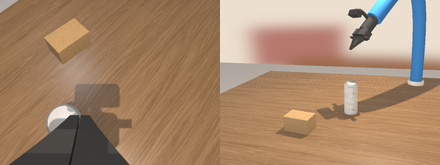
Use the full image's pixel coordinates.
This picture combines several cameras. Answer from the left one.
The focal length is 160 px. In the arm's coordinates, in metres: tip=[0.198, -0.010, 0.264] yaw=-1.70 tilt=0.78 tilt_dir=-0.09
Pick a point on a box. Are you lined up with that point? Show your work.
Box: at (68, 40)
Where the gripper would land if lowered straight down: (93, 142)
Error right in the image: about -0.060 m
Error up in the image: about 0.226 m
Image right, in the arm's axes = (cos(yaw), sin(yaw)) = (cos(-1.70), sin(-1.70)) = (-0.129, -0.992)
Image up, in the arm's axes = (-sin(yaw), cos(yaw)) = (0.992, -0.129)
Move = error right * image right + error up * image up = -0.060 * (-0.129, -0.992) + 0.226 * (0.992, -0.129) = (0.232, 0.030) m
Goal = tip + move = (0.198, -0.010) + (0.232, 0.030) = (0.430, 0.020) m
Length of the move = sqrt(0.232^2 + 0.030^2) = 0.234 m
Lined up (within 0.02 m)? 0.234 >= 0.02, so no
